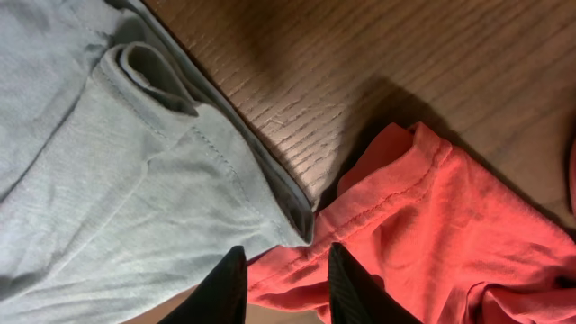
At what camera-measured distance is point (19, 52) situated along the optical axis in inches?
5.05

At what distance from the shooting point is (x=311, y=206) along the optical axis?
0.530 ft

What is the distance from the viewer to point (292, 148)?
0.476 ft

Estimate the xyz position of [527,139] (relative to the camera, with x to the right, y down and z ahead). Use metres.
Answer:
(0.113, -0.010, 0.135)

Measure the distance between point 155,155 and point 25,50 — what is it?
70mm

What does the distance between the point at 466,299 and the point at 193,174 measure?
18.0 cm

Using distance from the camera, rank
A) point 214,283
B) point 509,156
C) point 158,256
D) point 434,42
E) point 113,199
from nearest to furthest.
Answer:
point 214,283 < point 434,42 < point 509,156 < point 113,199 < point 158,256

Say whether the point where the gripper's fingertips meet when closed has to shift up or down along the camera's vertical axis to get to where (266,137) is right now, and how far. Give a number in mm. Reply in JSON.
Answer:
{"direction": "up", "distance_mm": 46}

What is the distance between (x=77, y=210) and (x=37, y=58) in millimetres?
87

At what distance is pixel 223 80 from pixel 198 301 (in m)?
0.096

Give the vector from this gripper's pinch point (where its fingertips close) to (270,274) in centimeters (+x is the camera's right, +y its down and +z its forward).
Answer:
(-0.9, 3.4, 8.1)

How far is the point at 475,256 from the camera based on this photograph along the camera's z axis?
158 mm

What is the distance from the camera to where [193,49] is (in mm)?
125

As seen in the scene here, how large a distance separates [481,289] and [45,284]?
0.956 ft

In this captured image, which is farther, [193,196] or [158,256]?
[158,256]

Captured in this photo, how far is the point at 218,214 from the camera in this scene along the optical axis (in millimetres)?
168

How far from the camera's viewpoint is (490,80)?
0.124 meters

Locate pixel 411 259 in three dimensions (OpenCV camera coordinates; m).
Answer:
(0.062, 0.049, 0.143)

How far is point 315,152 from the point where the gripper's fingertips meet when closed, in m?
0.066

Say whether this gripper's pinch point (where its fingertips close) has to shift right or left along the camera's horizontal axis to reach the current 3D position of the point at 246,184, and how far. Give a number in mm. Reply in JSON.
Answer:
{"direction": "left", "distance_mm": 21}

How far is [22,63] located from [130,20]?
57mm

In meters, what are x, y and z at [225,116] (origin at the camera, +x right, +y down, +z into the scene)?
(-0.027, -0.020, 0.133)

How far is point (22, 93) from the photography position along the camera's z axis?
0.137m

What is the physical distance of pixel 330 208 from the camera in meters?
0.141

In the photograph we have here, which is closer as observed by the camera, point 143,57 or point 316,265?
point 143,57

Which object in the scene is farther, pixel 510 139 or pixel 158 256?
pixel 158 256

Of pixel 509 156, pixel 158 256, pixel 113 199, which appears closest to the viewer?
pixel 509 156
